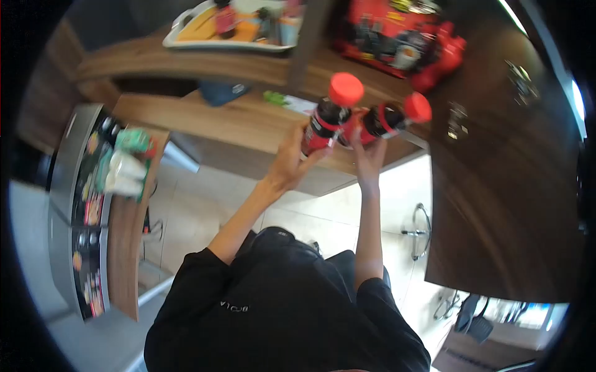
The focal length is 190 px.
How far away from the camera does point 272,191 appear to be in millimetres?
333

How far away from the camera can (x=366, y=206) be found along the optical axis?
14.21 inches

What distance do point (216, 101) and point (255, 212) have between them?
651 millimetres

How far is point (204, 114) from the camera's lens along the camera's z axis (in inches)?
28.49

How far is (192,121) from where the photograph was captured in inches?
27.85

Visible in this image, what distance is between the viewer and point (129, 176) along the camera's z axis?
549mm

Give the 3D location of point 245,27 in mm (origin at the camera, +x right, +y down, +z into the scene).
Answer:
(-145, -407, 348)

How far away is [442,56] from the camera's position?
302 mm

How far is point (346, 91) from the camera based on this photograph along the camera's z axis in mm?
170

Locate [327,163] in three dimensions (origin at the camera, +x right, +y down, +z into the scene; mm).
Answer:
(107, -88, 789)

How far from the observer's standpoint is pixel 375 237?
0.36 m

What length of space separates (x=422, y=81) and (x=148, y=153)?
100.7 centimetres

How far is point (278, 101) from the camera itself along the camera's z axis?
2.484ft

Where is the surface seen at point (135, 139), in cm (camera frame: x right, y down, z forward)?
(-65.4, -18.0, 51.4)
